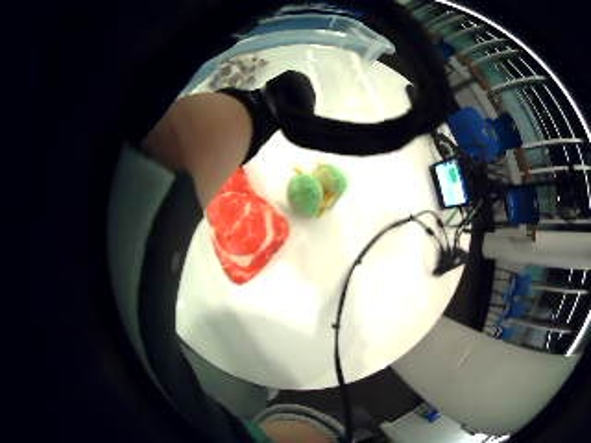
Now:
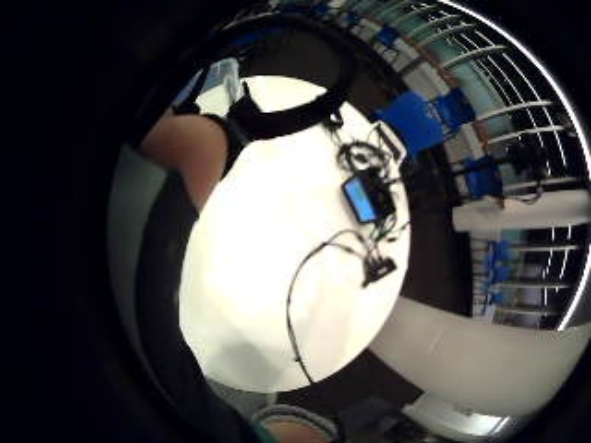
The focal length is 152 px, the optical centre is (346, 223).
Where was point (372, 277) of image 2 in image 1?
[444, 266]
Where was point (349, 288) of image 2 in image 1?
[423, 273]
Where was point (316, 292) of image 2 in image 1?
[396, 269]
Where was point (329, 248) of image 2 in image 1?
[413, 224]
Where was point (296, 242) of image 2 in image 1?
[390, 207]
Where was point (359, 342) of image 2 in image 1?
[411, 339]
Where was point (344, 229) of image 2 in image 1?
[427, 210]
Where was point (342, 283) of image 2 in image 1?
[419, 265]
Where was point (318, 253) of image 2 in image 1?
[407, 226]
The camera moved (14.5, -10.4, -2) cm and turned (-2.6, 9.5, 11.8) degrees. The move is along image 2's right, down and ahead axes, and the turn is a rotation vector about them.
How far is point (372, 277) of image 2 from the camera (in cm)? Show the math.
In image 1: (444, 266)
Lens distortion: too large to triangulate
Estimated depth ≈ 39.0 cm
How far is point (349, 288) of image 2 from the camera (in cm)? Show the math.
In image 1: (423, 273)
Lens distortion: too large to triangulate
Estimated depth ≈ 38.5 cm
